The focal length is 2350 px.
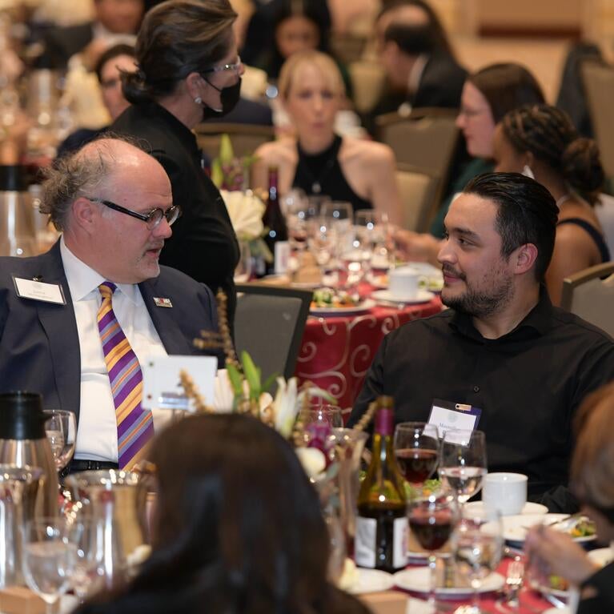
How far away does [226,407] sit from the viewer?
4.03 meters

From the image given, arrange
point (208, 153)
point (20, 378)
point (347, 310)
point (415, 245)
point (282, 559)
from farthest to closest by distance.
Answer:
point (208, 153) → point (415, 245) → point (347, 310) → point (20, 378) → point (282, 559)

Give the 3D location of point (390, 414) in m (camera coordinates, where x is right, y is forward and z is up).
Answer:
(0.14, 3.94, -0.18)

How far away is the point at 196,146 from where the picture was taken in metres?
7.15

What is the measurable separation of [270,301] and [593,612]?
152 inches

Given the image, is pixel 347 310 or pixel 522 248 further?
pixel 347 310

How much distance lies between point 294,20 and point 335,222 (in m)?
8.12

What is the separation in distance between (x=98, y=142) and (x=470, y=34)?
70.8ft

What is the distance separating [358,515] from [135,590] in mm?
1283

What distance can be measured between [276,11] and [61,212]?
39.9 ft

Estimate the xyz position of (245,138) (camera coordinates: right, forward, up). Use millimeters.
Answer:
(-362, 13800, 986)

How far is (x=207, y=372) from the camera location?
4.06 meters

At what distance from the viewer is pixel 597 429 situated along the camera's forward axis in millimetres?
3282

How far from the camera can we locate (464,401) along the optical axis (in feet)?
18.3

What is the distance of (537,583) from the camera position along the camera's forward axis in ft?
12.0

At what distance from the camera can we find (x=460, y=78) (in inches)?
606

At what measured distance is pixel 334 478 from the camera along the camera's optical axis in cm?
384

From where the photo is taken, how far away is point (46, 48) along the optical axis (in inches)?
696

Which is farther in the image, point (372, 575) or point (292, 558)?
point (372, 575)

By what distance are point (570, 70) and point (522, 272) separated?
10456mm

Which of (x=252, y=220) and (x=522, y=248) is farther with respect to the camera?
(x=252, y=220)

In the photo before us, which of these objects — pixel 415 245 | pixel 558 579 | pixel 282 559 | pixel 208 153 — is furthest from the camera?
pixel 208 153

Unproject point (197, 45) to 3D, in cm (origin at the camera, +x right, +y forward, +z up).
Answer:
(-33, 701, 78)
